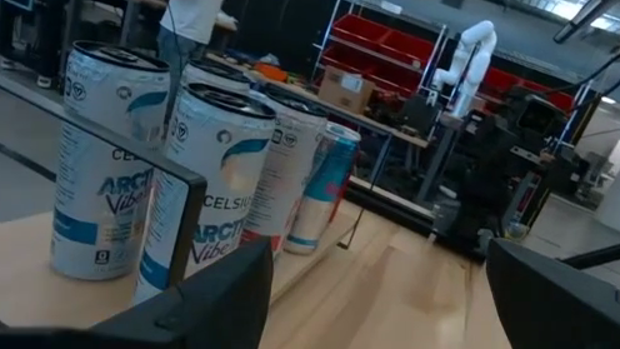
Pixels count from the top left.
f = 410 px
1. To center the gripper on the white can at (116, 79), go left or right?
left
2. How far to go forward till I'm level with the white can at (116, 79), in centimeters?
approximately 14.1cm
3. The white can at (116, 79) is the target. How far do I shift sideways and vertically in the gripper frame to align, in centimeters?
14.7cm left, 3.7cm up
